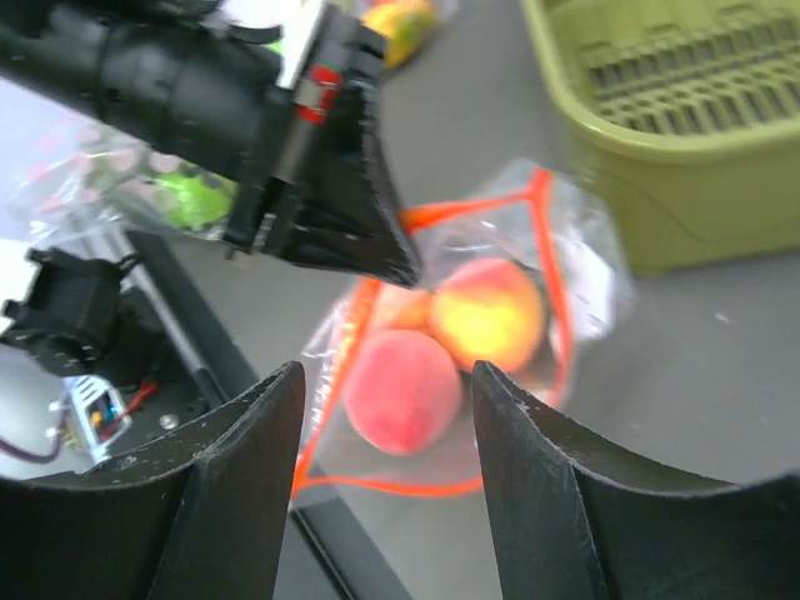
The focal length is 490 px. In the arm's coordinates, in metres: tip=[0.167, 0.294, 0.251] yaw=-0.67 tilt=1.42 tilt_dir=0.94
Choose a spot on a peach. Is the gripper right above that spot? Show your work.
Peach: pixel (401, 393)
Spot straight below the gripper: (484, 501)
Gap right in the picture ≈ -0.032 m
Gap up in the picture ≈ 0.045 m
Picture right, in the arm's axes = (cos(yaw), sin(yaw)) = (cos(-0.67), sin(-0.67)) = (0.784, -0.621)
Picture up, in the arm's axes = (-sin(yaw), cos(yaw)) = (0.621, 0.784)
Move = gap right * picture right + gap up * picture up = -0.032 * (0.784, -0.621) + 0.045 * (0.621, 0.784) = (0.003, 0.055) m
New position = tip + move = (0.167, 0.294) + (0.003, 0.055) = (0.170, 0.349) m
Length of the move = sqrt(0.003^2 + 0.055^2) = 0.055 m
Lined up (within 0.02 m)? 0.055 >= 0.02, so no
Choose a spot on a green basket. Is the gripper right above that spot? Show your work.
Green basket: pixel (676, 93)
Spot straight below the gripper: (484, 501)
Gap right in the picture ≈ 0.211 m
Gap up in the picture ≈ 0.331 m
Picture right, in the arm's axes = (cos(yaw), sin(yaw)) = (cos(-0.67), sin(-0.67)) = (0.784, -0.621)
Picture up, in the arm's axes = (-sin(yaw), cos(yaw)) = (0.621, 0.784)
Move = gap right * picture right + gap up * picture up = 0.211 * (0.784, -0.621) + 0.331 * (0.621, 0.784) = (0.371, 0.128) m
New position = tip + move = (0.167, 0.294) + (0.371, 0.128) = (0.538, 0.422) m
Length of the move = sqrt(0.371^2 + 0.128^2) = 0.392 m
Lined up (within 0.02 m)? 0.392 >= 0.02, so no
